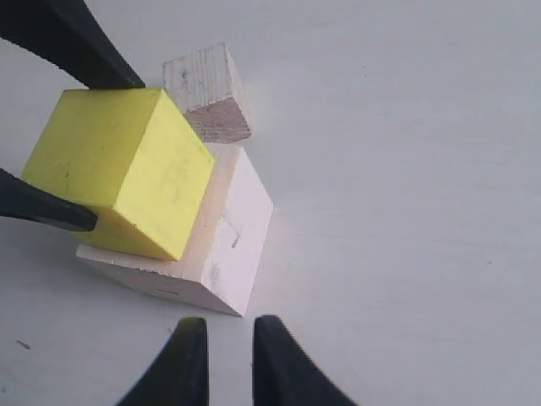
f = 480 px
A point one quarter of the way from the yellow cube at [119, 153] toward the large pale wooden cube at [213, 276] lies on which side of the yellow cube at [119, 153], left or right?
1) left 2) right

2

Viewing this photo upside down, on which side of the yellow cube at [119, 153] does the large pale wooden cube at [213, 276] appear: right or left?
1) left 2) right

1

